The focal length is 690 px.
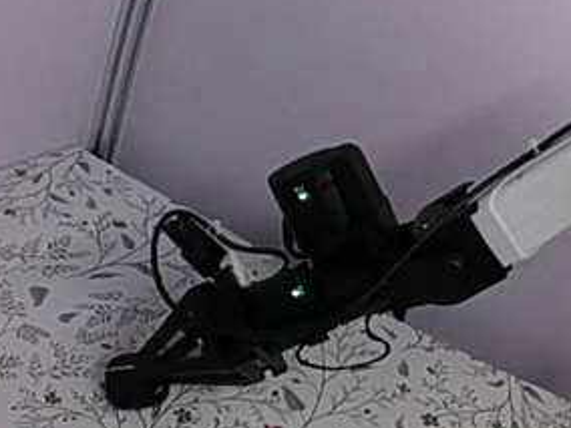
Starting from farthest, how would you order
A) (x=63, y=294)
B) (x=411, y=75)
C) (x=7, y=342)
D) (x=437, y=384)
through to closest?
(x=411, y=75) → (x=437, y=384) → (x=63, y=294) → (x=7, y=342)

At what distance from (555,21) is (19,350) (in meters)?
0.60

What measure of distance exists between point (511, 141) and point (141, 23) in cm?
49.0

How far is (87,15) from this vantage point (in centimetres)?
79.7

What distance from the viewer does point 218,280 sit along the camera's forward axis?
1.649 ft

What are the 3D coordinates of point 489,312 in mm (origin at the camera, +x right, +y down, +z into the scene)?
(237, 118, 774)

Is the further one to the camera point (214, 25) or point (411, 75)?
point (214, 25)

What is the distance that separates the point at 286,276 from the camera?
0.50 metres

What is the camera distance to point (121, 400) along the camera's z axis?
0.52 m

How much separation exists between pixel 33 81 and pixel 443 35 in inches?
18.73

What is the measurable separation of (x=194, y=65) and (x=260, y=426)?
47.8 cm

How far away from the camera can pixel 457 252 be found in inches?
17.92

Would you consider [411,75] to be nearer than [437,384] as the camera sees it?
No

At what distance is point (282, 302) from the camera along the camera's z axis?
1.629ft

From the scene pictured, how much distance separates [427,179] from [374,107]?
0.10m

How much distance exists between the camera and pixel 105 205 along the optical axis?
793 mm

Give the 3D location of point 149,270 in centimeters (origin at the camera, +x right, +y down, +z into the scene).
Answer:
(-14.2, 5.9, 71.0)

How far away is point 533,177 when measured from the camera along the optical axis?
43.3 cm

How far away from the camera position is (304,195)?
0.47 metres

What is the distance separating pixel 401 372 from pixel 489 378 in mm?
110

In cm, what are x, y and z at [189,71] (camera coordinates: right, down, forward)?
(-12.4, -17.9, 85.6)

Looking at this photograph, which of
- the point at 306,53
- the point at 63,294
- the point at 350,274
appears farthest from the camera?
the point at 306,53

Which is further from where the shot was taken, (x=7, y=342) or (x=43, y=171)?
(x=43, y=171)
